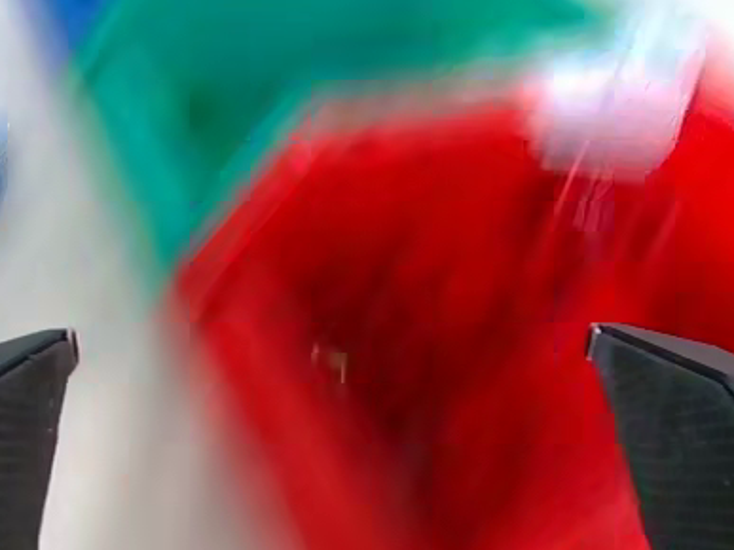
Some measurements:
<question>How far from the camera would you say the surface at x=387, y=323 is in cm? A rough figure will do.</question>
<answer>approximately 21 cm</answer>
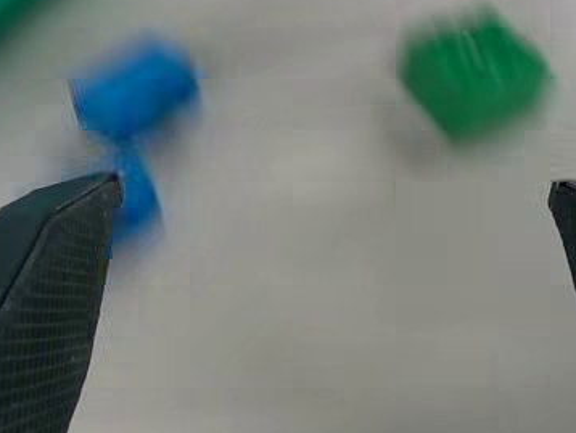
<question>How far from the camera would you say the surface at x=90, y=144 is in cm? A rough figure will do.</question>
<answer>approximately 19 cm</answer>
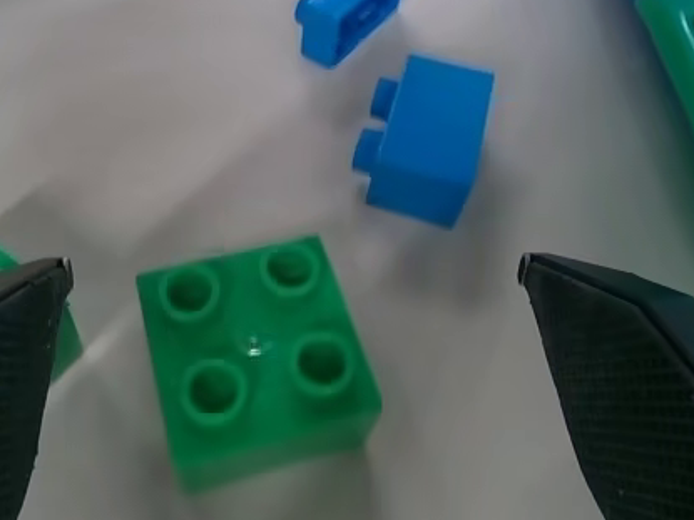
<question>How far from the camera would you say the surface at x=313, y=198 is in cm? A rough figure will do.</question>
<answer>approximately 14 cm</answer>
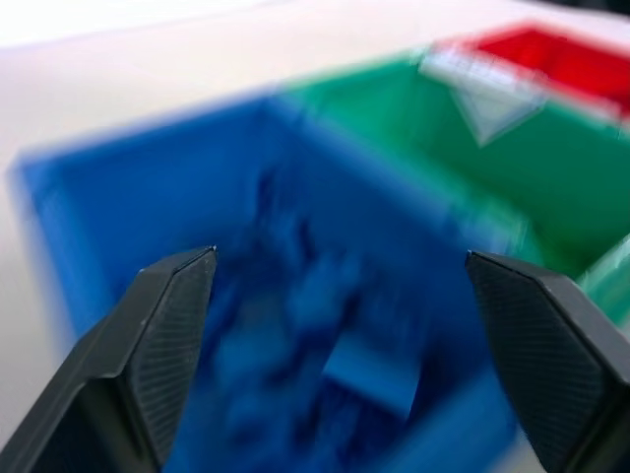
<question>How far from the camera would you say the surface at x=140, y=295 is in cm? A rough figure will do.</question>
<answer>approximately 7 cm</answer>
